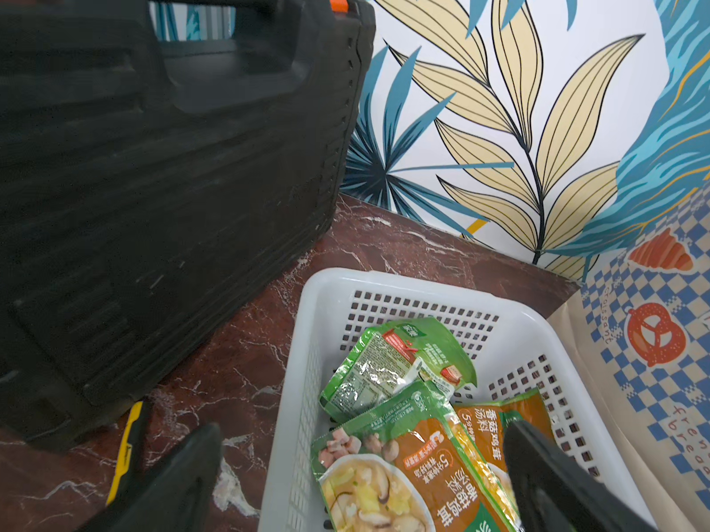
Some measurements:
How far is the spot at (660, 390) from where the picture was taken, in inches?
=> Depth: 10.1 in.
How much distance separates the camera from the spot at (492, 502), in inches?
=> Around 9.6 in.
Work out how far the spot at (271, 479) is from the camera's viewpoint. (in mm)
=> About 167 mm.
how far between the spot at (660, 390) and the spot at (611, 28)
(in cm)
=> It comes to 42.1 cm.
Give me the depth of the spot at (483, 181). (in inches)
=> It's 21.1 in away.
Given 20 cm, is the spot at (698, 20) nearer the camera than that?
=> no
